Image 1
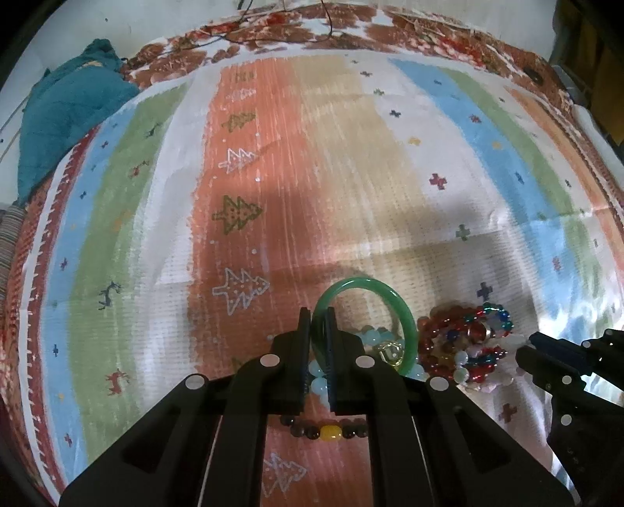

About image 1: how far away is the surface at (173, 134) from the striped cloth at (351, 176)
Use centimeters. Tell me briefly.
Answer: Looks like 23.6 centimetres.
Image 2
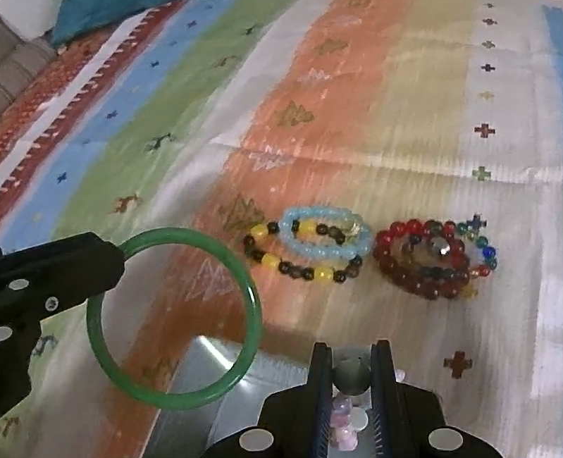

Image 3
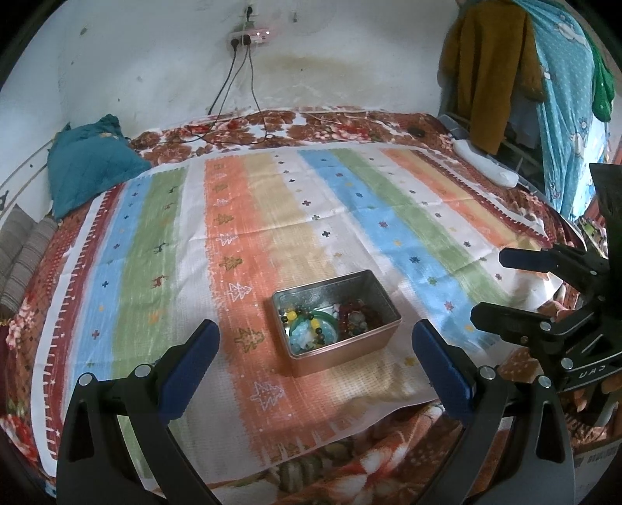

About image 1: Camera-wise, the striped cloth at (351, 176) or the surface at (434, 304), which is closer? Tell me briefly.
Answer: the surface at (434, 304)
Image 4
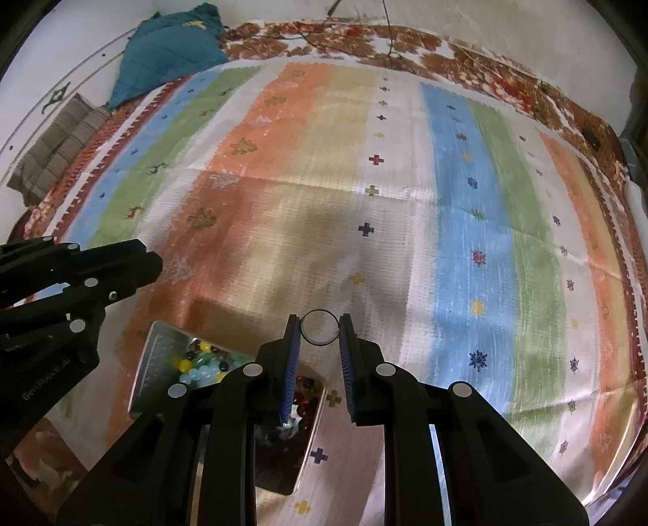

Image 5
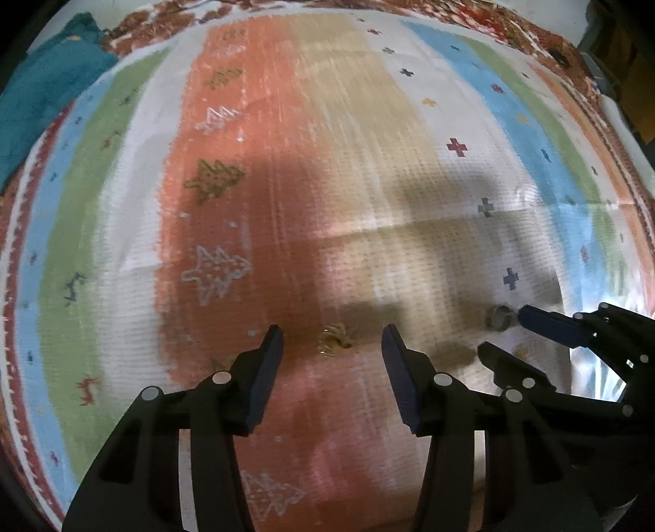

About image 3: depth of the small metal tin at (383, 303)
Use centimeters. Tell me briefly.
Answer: It's roughly 29.8 centimetres from the lens.
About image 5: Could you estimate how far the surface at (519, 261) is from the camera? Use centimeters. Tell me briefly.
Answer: Looks like 14.9 centimetres.
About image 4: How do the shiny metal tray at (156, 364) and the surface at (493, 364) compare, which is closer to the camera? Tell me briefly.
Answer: The shiny metal tray at (156, 364) is nearer the lens.
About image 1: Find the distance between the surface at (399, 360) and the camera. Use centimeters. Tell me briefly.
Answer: Roughly 14.0 centimetres.
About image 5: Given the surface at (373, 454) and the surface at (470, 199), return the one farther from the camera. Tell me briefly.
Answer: The farther one is the surface at (470, 199).
